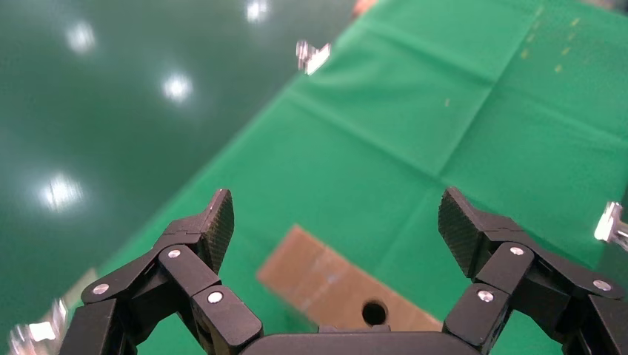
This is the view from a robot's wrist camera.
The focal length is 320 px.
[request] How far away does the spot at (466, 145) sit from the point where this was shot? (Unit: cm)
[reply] ~58.0 centimeters
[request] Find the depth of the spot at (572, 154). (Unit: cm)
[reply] ~56.9 centimeters
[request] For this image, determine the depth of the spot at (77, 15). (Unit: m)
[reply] ~0.700 meters
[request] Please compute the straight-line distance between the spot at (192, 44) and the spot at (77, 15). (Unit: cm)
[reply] ~27.6 centimeters
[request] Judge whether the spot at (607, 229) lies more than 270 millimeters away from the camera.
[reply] yes
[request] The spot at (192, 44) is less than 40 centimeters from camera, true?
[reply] no
